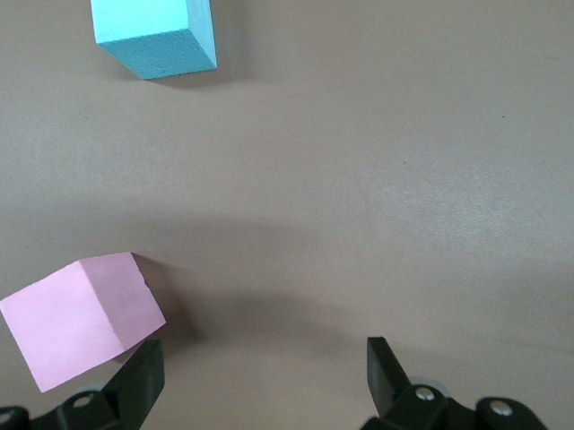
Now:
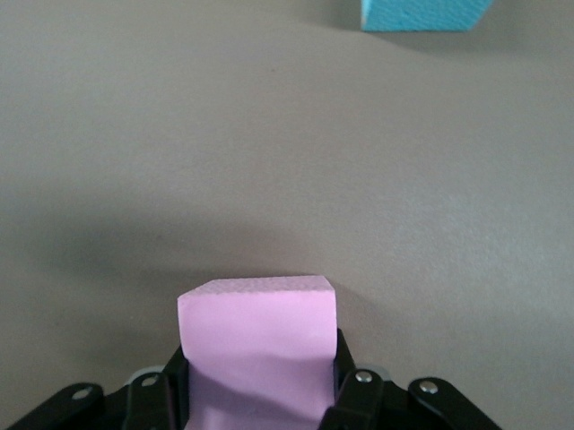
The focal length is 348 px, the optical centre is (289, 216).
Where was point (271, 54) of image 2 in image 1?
[82, 105]
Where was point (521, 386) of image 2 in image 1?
[278, 318]
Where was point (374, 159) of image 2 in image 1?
[162, 172]
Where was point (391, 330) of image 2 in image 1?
[187, 291]
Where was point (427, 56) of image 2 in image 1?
[190, 91]
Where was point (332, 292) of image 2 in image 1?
[85, 272]
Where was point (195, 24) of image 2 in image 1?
[27, 90]
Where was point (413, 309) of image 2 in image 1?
[200, 275]
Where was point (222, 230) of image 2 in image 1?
[67, 237]
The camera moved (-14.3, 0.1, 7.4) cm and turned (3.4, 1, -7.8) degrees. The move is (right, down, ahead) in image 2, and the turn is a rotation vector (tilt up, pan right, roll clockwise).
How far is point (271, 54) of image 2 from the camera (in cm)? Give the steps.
Match in image 1: (82, 105)
Lens distortion: small
Corrected for the turn = (82, 105) rotated by (-3.4, -1, 7.8) degrees = (93, 99)
Parallax in x = 93 - 271 = -178 px
Pixels from centre = 93 - 289 = -196 px
Depth = (focal length × move right - pixels from centre × move ahead) / parallax = (348 × (-14.3) - (-196) × 7.4) / (-178) = (-4976.4 - (-1450.4)) / (-178) = -3526 / (-178) = 19.8 cm
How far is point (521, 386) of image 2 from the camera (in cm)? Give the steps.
Match in image 1: (278, 318)
Lens distortion: small
Corrected for the turn = (278, 318) rotated by (-3.4, -1, 7.8) degrees = (256, 338)
Parallax in x = 256 - 521 = -265 px
Pixels from centre = 256 - 289 = -33 px
Depth = (focal length × move right - pixels from centre × move ahead) / parallax = (348 × (-14.3) - (-33) × 7.4) / (-265) = (-4976.4 - (-244.2)) / (-265) = -4732.2 / (-265) = 17.9 cm
